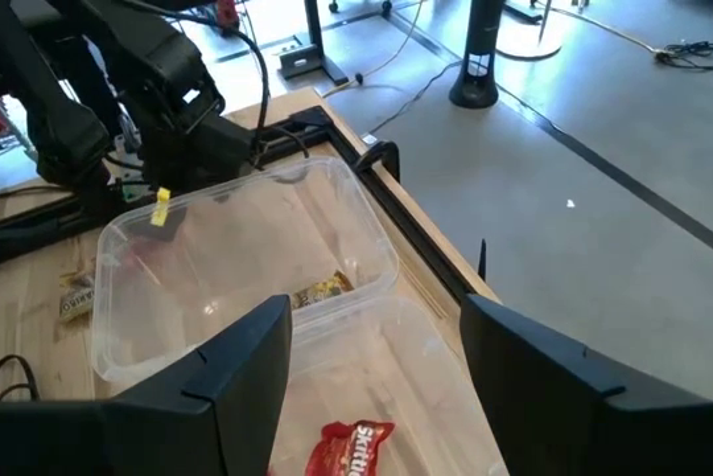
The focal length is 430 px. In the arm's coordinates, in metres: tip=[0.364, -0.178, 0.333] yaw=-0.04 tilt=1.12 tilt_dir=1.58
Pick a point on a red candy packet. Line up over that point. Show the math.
Red candy packet: pixel (343, 456)
Where the gripper would land: below the picture
Offset right in the picture ≈ -0.038 m
Offset up in the picture ≈ 0.058 m
Picture right, in the arm's axes = (cos(yaw), sin(yaw)) = (cos(-0.04), sin(-0.04)) = (0.999, -0.040)
Picture up, in the arm's axes = (-sin(yaw), cos(yaw)) = (0.040, 0.999)
Move = offset right × picture right + offset up × picture up = -0.038 × (0.999, -0.040) + 0.058 × (0.040, 0.999) = (-0.036, 0.059) m
Goal = tip + move = (0.364, -0.178) + (-0.036, 0.059) = (0.328, -0.119) m
Length of the move = √((-0.036)² + 0.059²) = 0.069 m
Lined up before the move (within 0.02 m)? 0.069 ≥ 0.02, so no
